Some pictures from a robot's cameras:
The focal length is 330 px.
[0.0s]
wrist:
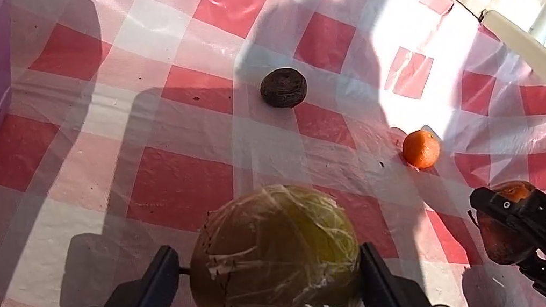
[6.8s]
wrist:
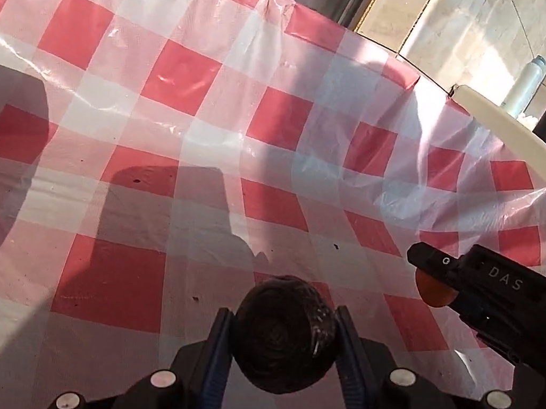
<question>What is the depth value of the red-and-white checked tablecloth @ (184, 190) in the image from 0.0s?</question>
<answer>The range from the camera to the red-and-white checked tablecloth @ (184, 190) in the image from 0.0s is 17.8 cm.</answer>
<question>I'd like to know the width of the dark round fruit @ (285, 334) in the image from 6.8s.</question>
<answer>For the dark round fruit @ (285, 334) in the image from 6.8s, the width is 3.8 cm.</answer>
